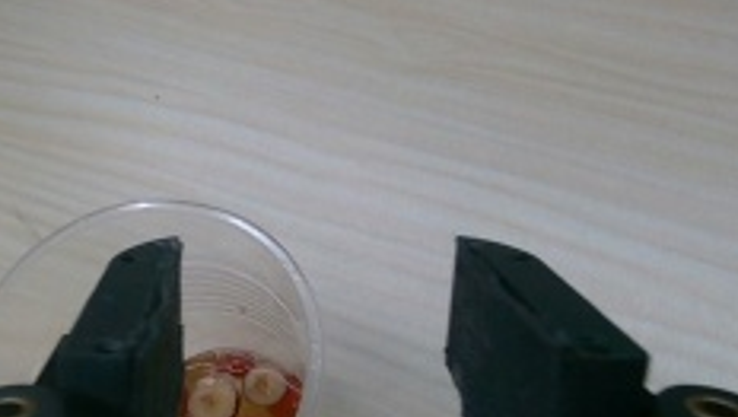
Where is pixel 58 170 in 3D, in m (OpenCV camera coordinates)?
(-0.126, -0.016, 0.266)

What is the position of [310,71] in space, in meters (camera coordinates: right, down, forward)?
(-0.025, -0.055, 0.282)

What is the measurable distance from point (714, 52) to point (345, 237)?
0.483 feet

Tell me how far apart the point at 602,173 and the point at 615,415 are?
18.2cm

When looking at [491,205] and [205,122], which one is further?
[205,122]

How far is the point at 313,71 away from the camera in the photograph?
282 millimetres

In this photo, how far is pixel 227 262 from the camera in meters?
0.167

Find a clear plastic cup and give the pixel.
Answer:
[246,415]

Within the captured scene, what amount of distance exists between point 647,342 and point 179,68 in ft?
0.666

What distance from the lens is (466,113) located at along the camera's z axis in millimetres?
265

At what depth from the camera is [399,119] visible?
26.6 cm

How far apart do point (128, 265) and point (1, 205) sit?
204 millimetres

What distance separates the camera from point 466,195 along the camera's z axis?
0.808 feet

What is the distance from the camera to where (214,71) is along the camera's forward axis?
287mm

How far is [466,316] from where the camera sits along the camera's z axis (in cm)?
9.8

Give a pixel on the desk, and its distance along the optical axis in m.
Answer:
(605, 71), 0.269 m

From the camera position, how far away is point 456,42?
284 mm

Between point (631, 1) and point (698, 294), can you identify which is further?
point (631, 1)

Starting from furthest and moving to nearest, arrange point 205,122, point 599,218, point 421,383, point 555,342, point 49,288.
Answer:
1. point 205,122
2. point 599,218
3. point 421,383
4. point 49,288
5. point 555,342
